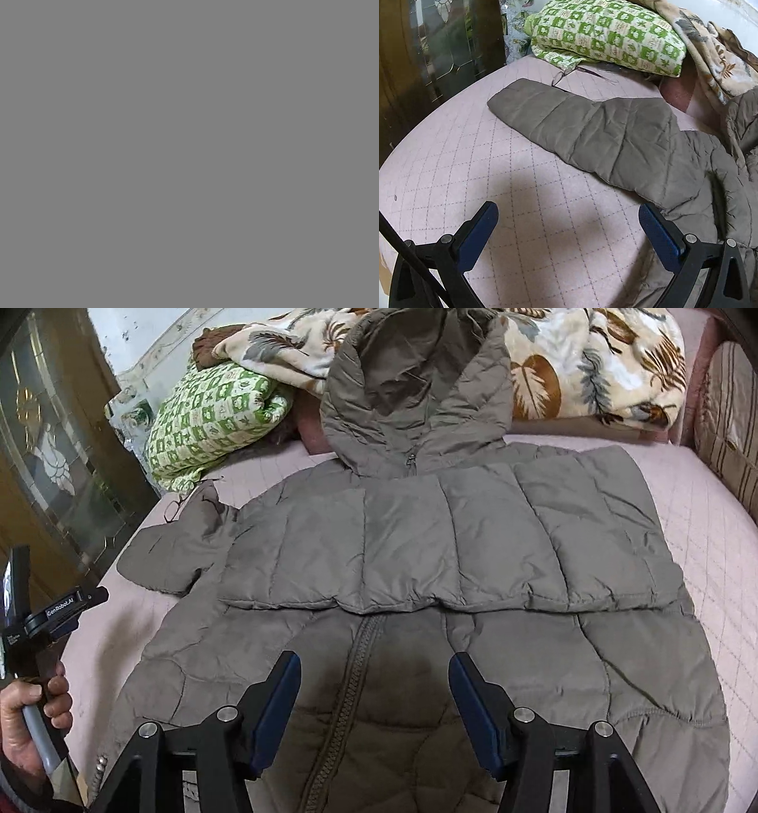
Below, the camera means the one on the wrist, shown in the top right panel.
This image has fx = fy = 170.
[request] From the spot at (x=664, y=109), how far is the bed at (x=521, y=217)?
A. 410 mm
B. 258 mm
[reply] B
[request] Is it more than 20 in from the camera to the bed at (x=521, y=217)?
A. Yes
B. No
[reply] B
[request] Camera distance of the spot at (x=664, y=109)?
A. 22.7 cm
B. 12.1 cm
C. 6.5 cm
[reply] A
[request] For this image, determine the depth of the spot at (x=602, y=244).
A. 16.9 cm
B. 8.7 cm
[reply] A
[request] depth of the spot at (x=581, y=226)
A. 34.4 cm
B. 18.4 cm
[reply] B
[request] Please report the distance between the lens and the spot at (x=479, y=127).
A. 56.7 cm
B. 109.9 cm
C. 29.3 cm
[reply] C
